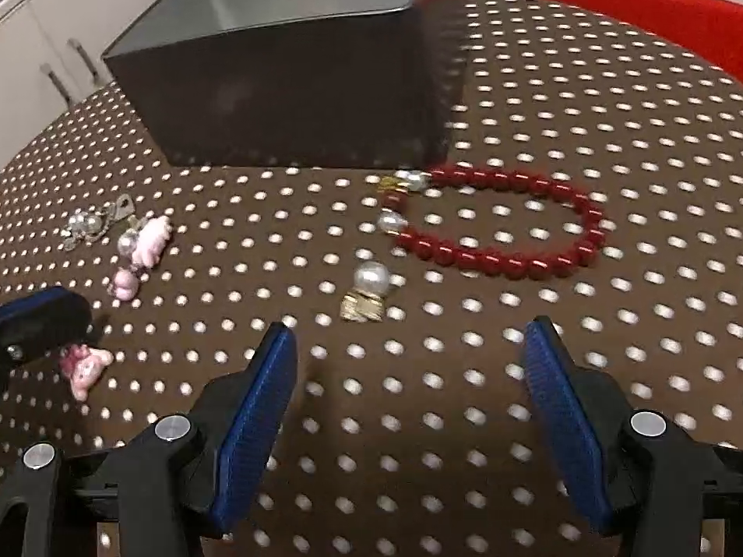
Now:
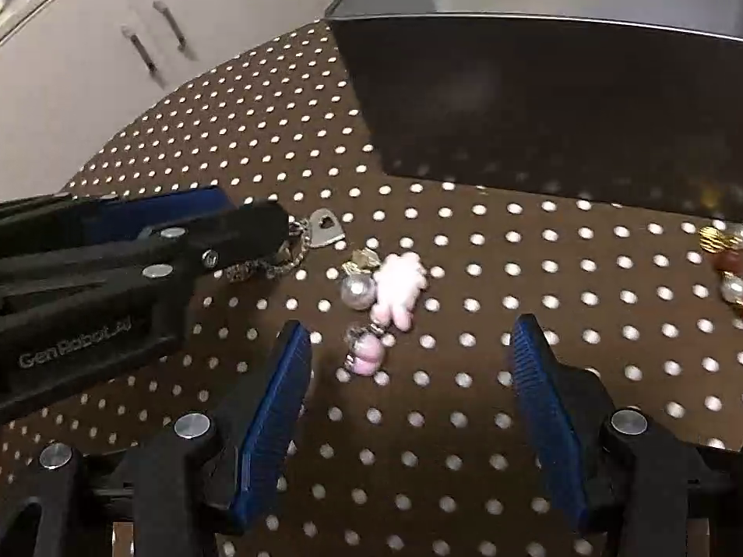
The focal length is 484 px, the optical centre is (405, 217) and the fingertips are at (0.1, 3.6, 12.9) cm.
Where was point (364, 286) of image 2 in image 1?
[131, 240]
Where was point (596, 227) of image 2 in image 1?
[296, 186]
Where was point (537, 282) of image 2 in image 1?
[242, 229]
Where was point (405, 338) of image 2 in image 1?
[153, 274]
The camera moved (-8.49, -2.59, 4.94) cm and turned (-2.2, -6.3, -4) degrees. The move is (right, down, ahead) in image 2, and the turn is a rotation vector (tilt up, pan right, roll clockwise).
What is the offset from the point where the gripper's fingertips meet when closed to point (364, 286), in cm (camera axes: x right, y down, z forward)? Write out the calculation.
Same point in image 1: (131, 240)
Lens distortion: too large to triangulate
Depth by eye ≈ 14.7 cm
Right of the camera = (x − centre x) × depth ÷ focal length = (364 − 405) × 14.7 ÷ 484 = -1.2 cm
Down from the camera = (y − centre y) × depth ÷ focal length = (286 − 217) × 14.7 ÷ 484 = 2.1 cm
From the fingertips = (right, down, depth) − fingertips = (-1.2, 2.1, 14.7) − (0.1, 3.6, 12.9) = (-1.3, -1.5, 1.8) cm
Would the fingertips close on that exact spot? no
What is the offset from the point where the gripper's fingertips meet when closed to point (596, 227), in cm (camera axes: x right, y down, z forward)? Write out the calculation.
Same point in image 1: (296, 186)
Lens distortion: small
Without the rotation = (296, 186) rotated by (2.2, 6.3, 4) degrees = (353, 162)
Parallax in x = 353 − 596 = -243 px
Pixels from centre = 353 − 405 = -52 px
Depth = (focal length × move right − pixels from centre × move ahead) ÷ parallax = (484 × (-8.49) − (-52) × 4.94) ÷ (-243) = (-4109.16 − (-256.88)) ÷ (-243) = -3852.28 ÷ (-243) = 15.9 cm
Right of the camera ≈ 6.6 cm
Down from the camera ≈ 0.3 cm
From the fingertips = (right, down, depth) − fingertips = (6.6, 0.3, 15.9) − (0.1, 3.6, 12.9) = (6.5, -3.3, 3.0) cm
Would the fingertips close on that exact spot? no
